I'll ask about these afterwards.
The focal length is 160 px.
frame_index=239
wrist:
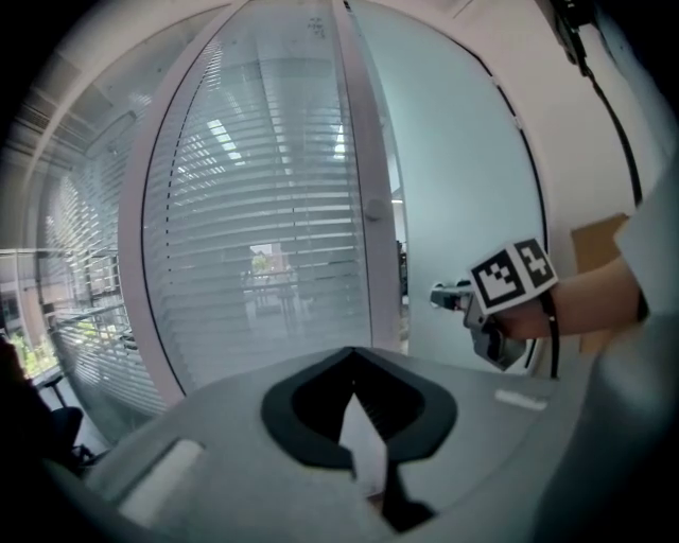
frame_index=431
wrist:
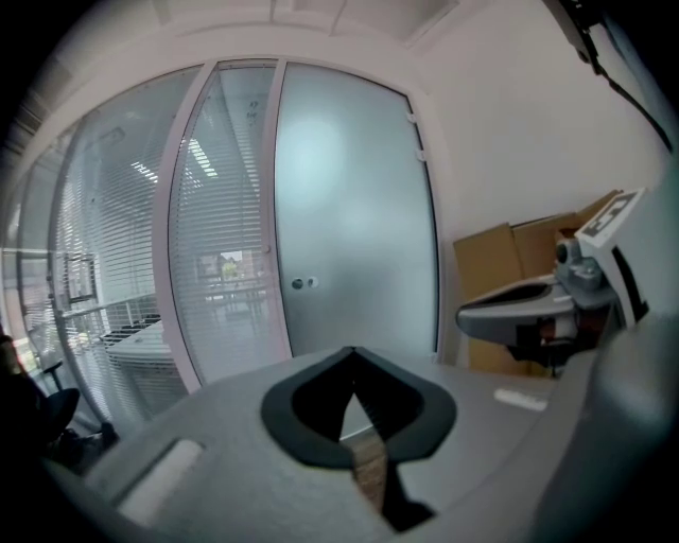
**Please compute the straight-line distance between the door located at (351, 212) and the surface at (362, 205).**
approximately 6.6 centimetres

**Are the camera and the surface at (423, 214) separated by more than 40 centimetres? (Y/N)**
Y

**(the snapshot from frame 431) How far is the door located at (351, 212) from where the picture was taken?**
approximately 66.1 centimetres

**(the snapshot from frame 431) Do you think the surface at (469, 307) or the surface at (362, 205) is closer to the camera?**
the surface at (469, 307)

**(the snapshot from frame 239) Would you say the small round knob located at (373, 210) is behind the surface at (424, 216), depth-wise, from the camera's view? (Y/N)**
N

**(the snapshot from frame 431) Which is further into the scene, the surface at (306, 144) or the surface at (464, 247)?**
the surface at (464, 247)

